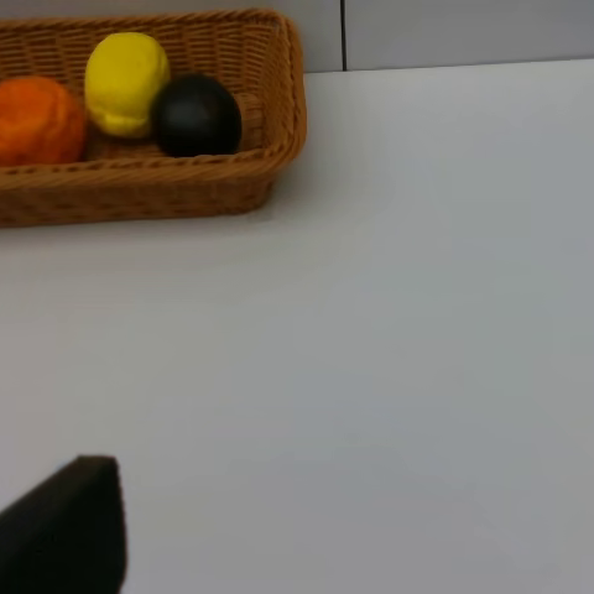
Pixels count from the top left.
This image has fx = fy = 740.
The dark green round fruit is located 43.9 cm from the end effector's fingertips.
